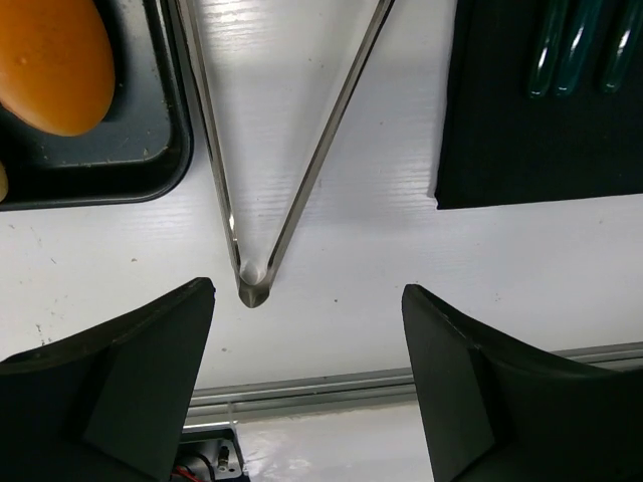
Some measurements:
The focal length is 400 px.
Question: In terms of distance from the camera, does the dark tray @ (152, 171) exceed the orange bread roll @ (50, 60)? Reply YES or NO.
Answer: YES.

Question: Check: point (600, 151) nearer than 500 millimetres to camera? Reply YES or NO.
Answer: YES.

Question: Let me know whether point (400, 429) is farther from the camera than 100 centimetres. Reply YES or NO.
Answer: NO.

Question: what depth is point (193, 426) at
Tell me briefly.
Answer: The distance between the lens and point (193, 426) is 36.2 centimetres.

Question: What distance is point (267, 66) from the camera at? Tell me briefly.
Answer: The camera sees point (267, 66) at a depth of 21.3 centimetres.

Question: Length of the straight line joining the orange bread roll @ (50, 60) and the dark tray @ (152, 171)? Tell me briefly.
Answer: The straight-line distance between the orange bread roll @ (50, 60) and the dark tray @ (152, 171) is 7.4 centimetres.

